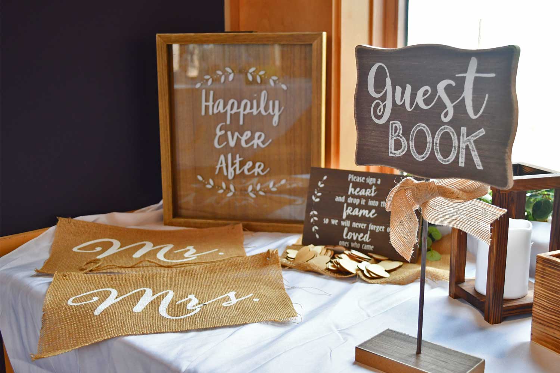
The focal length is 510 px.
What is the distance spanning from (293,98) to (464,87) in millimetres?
741

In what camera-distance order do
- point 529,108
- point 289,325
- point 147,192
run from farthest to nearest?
point 147,192
point 529,108
point 289,325

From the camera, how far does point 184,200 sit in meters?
1.43

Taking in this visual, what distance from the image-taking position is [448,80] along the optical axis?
636mm

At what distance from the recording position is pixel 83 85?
1.37 meters

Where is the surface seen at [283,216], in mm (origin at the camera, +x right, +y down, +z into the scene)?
(10, 83, 1378)

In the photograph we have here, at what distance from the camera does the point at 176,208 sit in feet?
4.72

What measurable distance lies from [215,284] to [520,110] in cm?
86

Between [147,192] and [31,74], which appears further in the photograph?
[147,192]

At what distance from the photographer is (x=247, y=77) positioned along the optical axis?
4.41 feet

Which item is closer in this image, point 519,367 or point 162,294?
point 519,367

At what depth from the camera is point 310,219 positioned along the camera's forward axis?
4.07ft

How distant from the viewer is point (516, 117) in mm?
586

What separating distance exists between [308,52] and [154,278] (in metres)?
0.68

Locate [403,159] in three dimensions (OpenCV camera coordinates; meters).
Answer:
(0.17, -0.04, 0.69)

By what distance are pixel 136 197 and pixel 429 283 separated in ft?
3.01

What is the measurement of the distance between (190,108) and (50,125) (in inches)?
14.2

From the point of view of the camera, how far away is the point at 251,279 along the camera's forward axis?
3.31 ft

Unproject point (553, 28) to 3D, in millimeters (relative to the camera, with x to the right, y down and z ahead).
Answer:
(630, -363, 1169)

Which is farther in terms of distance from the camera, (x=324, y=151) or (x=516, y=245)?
(x=324, y=151)

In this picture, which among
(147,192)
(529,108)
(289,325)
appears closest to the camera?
(289,325)

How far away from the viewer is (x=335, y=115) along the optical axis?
1384 mm

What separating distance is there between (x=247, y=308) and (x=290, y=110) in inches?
24.2
